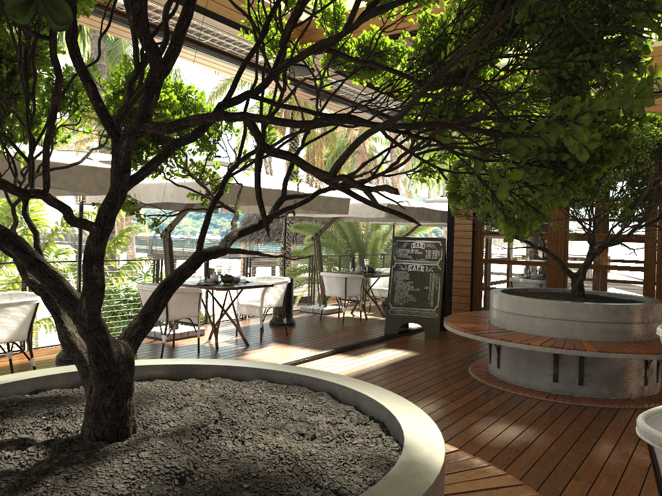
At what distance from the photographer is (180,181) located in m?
5.80

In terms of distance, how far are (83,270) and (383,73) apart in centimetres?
159

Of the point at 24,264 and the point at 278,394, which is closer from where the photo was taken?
the point at 24,264

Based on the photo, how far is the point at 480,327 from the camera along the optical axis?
5.63 metres

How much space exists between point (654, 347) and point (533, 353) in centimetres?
98

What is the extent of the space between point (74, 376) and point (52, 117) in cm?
162

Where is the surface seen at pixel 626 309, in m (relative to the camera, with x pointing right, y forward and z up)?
(2.61, 5.06, -0.64)

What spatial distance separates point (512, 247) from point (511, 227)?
26.7 ft

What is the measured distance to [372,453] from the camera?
1.53 meters

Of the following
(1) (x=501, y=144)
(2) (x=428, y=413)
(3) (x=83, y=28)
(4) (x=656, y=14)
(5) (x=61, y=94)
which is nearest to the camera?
(1) (x=501, y=144)

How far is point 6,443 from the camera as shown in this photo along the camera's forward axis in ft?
4.74

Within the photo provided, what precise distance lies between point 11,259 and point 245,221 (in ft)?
50.5

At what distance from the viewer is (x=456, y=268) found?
941 centimetres

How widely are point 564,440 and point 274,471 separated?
10.8ft

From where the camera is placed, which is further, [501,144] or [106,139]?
[106,139]

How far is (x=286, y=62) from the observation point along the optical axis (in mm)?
1153

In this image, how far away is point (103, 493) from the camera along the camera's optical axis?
1.20 m

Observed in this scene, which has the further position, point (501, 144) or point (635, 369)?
point (635, 369)

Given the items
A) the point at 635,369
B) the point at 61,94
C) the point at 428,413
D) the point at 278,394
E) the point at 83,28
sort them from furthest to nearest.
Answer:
the point at 83,28, the point at 635,369, the point at 428,413, the point at 278,394, the point at 61,94

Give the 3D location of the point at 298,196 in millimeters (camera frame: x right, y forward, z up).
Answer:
(-127, 2229, 157)

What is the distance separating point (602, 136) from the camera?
1275mm

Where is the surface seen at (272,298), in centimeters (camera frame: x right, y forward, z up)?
(-76, 749, -80)

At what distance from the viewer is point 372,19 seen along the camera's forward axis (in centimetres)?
470
